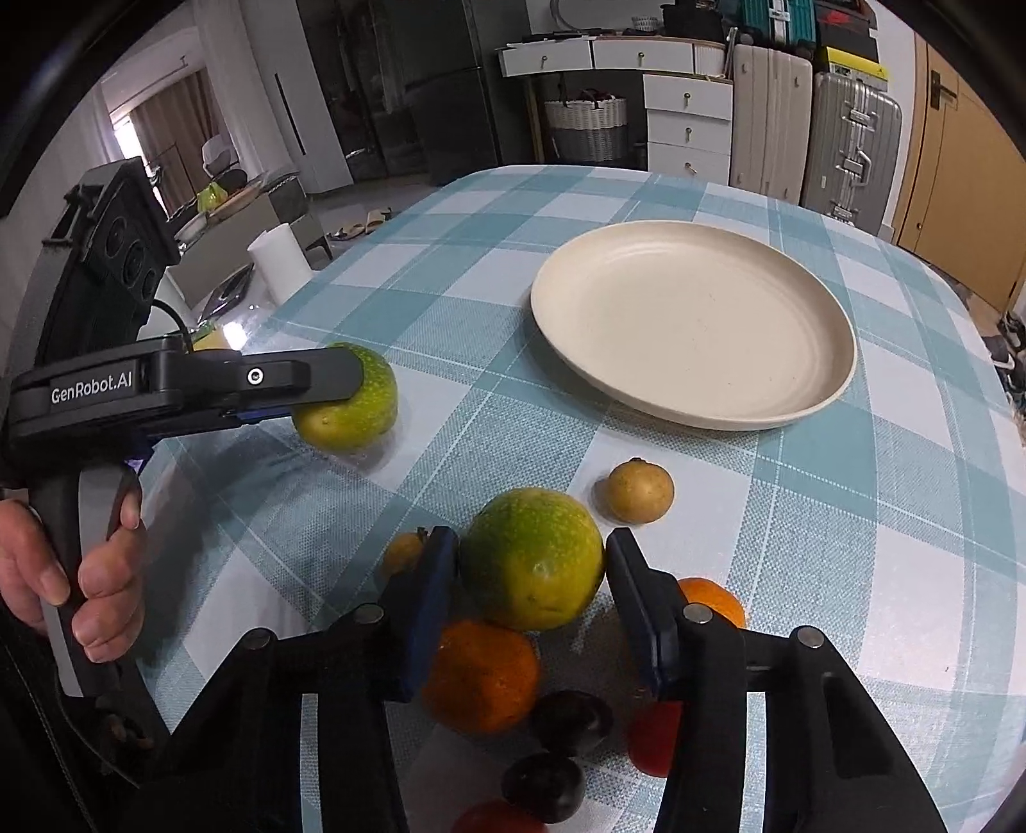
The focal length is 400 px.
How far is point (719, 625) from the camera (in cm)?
7.0
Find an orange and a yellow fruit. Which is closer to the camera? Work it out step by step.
Orange: at (486, 672), depth ≈ 10.2 cm
Yellow fruit: at (639, 490), depth ≈ 13.9 cm
Comparison: 10.2 < 13.9
Closer to the camera: orange
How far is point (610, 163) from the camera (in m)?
1.365
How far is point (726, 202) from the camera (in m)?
0.336
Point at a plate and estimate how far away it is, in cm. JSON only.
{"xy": [696, 325], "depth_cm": 21.3}
